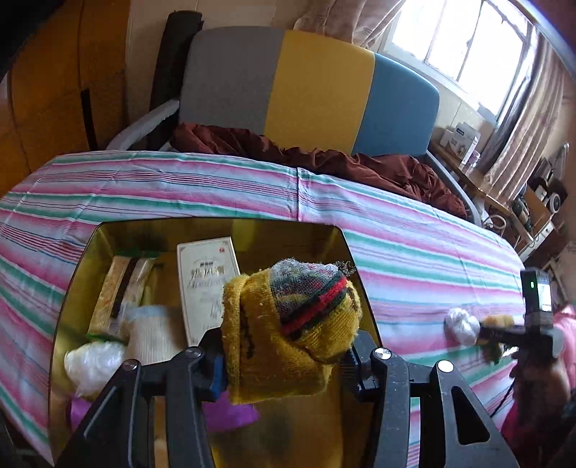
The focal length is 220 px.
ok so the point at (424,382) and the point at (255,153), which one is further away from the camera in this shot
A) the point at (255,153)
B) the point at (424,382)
A
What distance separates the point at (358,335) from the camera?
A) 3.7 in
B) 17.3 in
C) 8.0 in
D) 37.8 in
A
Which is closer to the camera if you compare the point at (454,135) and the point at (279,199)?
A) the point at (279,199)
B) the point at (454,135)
A
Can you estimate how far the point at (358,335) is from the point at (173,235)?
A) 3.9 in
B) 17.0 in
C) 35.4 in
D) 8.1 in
D
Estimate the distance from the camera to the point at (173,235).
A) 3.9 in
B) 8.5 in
B
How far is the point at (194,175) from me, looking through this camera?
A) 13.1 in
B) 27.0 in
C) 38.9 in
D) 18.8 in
A
